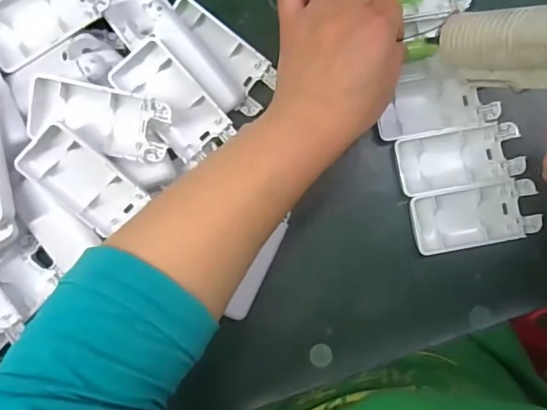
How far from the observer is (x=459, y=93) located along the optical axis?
387 mm

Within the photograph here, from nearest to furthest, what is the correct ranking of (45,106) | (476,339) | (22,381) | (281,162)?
1. (22,381)
2. (281,162)
3. (45,106)
4. (476,339)

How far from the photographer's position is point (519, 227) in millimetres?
373

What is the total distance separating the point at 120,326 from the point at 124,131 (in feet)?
0.49

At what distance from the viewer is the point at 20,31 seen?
1.242 feet

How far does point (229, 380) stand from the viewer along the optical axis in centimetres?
38.9

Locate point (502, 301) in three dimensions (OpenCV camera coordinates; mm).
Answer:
(178, 74, 379)

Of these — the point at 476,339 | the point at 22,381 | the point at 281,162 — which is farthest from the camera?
the point at 476,339

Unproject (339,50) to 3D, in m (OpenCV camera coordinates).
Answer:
(0.042, -0.097, 0.310)

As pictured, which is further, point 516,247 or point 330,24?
point 516,247

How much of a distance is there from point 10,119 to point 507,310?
38.8 cm

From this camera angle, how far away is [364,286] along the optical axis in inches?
15.20

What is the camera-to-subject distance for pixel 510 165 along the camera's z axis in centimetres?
37.3

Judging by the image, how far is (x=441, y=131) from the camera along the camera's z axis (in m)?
0.38

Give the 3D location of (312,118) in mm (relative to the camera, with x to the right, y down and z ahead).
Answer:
(25, -53, 303)

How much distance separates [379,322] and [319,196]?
108 mm

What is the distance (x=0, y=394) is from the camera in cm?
25.6

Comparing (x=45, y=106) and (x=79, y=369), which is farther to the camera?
(x=45, y=106)

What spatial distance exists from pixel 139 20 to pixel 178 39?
1.58 inches

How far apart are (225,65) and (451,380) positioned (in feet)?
0.98

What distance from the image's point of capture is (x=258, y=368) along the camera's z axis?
1.276 ft

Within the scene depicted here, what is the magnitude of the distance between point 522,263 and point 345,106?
200 mm

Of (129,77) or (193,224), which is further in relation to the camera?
(129,77)
